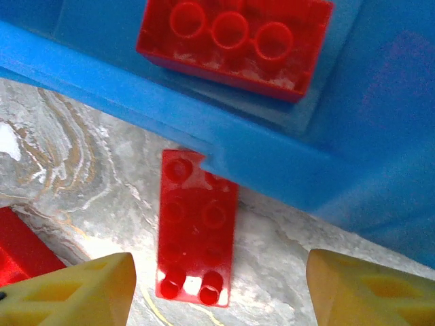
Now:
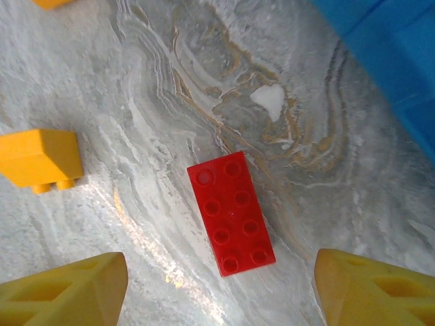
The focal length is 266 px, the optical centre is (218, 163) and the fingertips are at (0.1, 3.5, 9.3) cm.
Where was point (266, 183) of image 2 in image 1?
[46, 225]
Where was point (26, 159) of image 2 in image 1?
out of view
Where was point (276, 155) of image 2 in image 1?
[39, 191]
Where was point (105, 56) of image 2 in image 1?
out of view
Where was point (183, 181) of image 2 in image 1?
out of view
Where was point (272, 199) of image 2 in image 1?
[60, 238]
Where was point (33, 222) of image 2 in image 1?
out of view
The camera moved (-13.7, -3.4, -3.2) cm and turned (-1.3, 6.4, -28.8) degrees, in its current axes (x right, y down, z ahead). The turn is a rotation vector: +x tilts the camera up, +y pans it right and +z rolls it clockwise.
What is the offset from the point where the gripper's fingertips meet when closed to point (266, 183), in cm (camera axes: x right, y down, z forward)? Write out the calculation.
Same point in image 1: (46, 225)
Lens distortion: small
Corrected for the turn = (46, 225) rotated by (1.3, -6.4, 28.8) degrees = (-7, 118)
Shift in x = -7 - 266 = -273 px
Pixels from centre = -7 - 218 = -225 px
Depth = (focal length · move right - pixels from centre · move ahead) / shift = (266 · (-13.7) - (-225) · (-3.2)) / (-273) = (-3644.2 - 720) / (-273) = -4364.2 / (-273) = 16.0 cm
Right of the camera = (x - centre x) · depth / focal length = (266 - 218) · 16.0 / 266 = 2.9 cm
Down from the camera = (y - centre y) · depth / focal length = (183 - 163) · 16.0 / 266 = 1.2 cm
From the fingertips = (right, down, depth) - fingertips = (2.9, 1.2, 16.0) - (0.1, 3.5, 9.3) = (2.8, -2.3, 6.7) cm
Between the fingers? no
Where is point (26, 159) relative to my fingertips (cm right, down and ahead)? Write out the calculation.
Same point in image 1: out of view, so can't triangulate
Depth ≈ 13.6 cm
Right of the camera ≈ -10.0 cm
Down from the camera ≈ -0.2 cm
From the fingertips = (right, down, depth) - fingertips = (-10.0, -0.2, 13.6) - (0.1, 3.5, 9.3) = (-10.1, -3.7, 4.3) cm
Between the fingers? no
